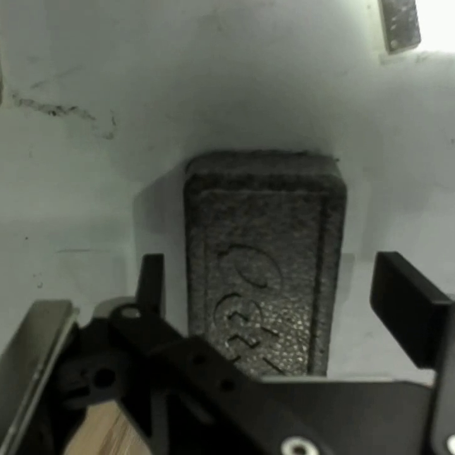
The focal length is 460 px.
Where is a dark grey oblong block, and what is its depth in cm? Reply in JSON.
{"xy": [263, 221], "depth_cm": 14.9}
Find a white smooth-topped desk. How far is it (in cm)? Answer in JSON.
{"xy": [450, 177], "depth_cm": 16.0}
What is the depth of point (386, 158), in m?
0.161
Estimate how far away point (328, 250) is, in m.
0.148
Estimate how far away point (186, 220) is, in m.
0.157
